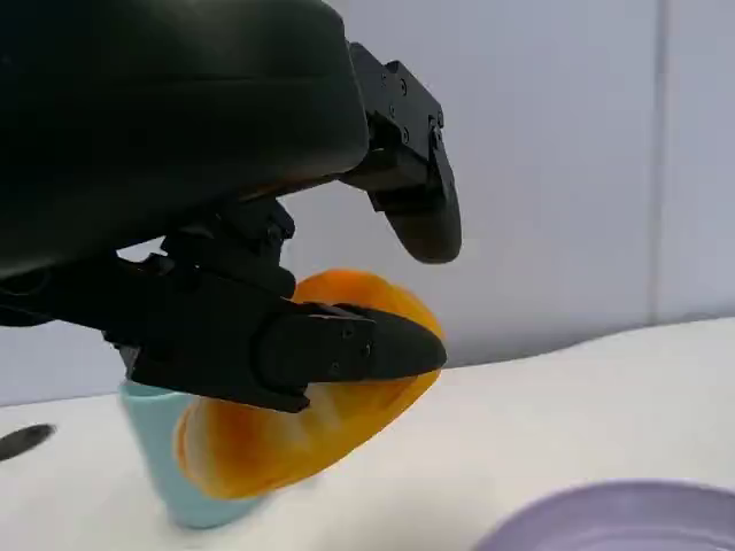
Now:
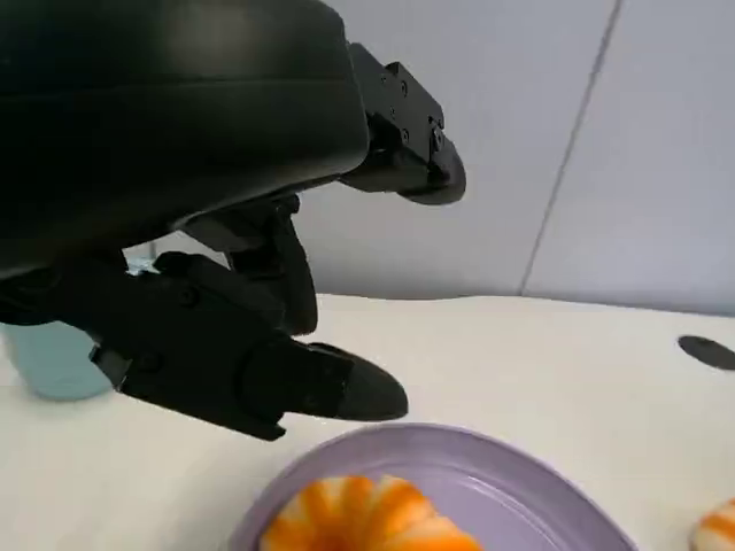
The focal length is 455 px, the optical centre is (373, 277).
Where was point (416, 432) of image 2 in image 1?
[605, 491]
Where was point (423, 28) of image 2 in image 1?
[471, 85]
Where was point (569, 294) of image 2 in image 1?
[712, 308]
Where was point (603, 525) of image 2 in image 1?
out of view
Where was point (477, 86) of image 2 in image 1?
[539, 122]
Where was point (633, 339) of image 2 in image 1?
out of view
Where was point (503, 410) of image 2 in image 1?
[697, 451]
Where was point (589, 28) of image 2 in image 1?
[638, 32]
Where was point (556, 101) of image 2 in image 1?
[627, 111]
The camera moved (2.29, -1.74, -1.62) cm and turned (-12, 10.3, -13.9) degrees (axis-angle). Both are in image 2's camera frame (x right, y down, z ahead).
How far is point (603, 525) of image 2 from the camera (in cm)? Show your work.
Same point in image 1: out of view, so can't triangulate
Estimated depth: about 21.7 cm
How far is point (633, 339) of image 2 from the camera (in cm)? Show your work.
Same point in image 1: out of view, so can't triangulate
Estimated depth: about 45.0 cm
